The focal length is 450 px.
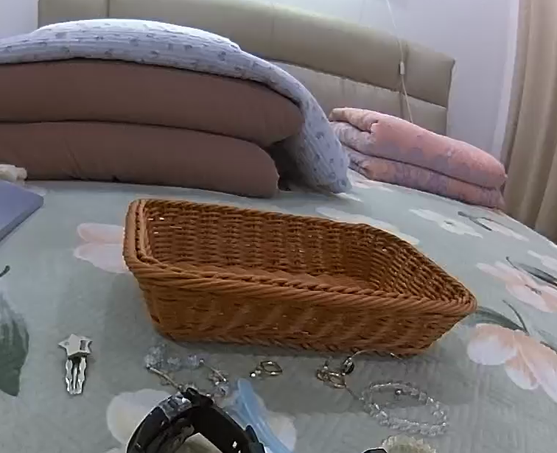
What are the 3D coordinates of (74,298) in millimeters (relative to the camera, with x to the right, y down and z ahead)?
(-167, 57, 342)

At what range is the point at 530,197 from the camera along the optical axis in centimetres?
207.8

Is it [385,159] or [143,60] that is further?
[385,159]

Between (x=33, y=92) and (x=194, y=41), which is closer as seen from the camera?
(x=33, y=92)

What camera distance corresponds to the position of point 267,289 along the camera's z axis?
11.16 inches

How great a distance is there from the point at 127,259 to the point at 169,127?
1.799 ft

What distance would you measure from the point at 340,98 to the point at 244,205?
1.35 metres

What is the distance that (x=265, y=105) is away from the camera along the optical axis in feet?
2.73

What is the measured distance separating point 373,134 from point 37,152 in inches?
42.17

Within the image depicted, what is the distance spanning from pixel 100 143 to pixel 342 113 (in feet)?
3.85

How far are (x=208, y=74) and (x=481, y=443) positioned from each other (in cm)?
71.9

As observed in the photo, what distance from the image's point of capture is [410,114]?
6.769ft

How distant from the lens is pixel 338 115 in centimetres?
175.9

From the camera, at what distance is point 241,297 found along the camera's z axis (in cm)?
29.3

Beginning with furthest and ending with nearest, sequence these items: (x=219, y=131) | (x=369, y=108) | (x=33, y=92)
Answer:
(x=369, y=108), (x=219, y=131), (x=33, y=92)

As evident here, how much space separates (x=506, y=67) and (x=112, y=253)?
8.518ft

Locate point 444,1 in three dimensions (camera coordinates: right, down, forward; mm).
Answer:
(949, -1231, 2132)

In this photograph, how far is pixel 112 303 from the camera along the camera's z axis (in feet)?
1.15

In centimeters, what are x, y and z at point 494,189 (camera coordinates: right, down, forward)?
(83.7, -17.5, 161.3)

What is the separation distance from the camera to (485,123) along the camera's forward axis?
7.762 feet

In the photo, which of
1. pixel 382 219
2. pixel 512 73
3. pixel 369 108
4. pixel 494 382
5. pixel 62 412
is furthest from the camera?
pixel 512 73

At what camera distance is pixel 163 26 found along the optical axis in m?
1.36

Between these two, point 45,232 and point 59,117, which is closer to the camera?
point 45,232
